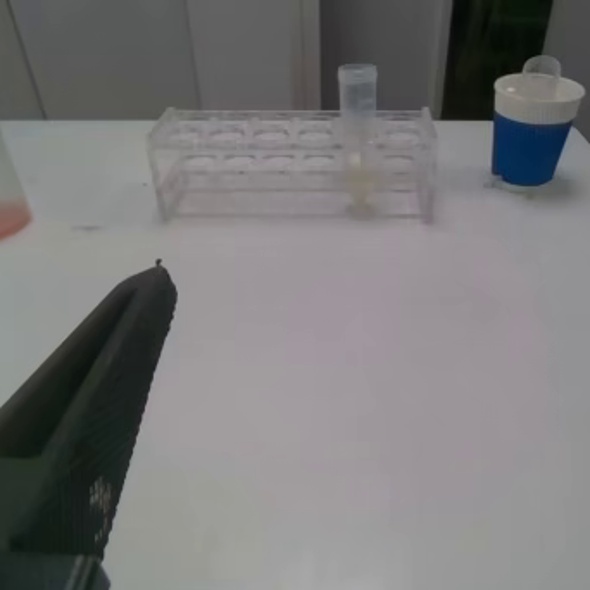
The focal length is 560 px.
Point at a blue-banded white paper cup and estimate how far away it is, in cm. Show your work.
Location: (539, 97)
Edges: (534, 184), (541, 57)
Span in the image = sqrt((541 - 534)^2 + (184 - 57)^2) = 127 px
Actual span: about 11.4 cm
Distance = focal length * actual span / span in the image = 560 * 11.4 / 127 = 50.3 cm
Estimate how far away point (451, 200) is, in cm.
51.6
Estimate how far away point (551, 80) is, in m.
0.49
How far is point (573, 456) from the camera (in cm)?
29.9
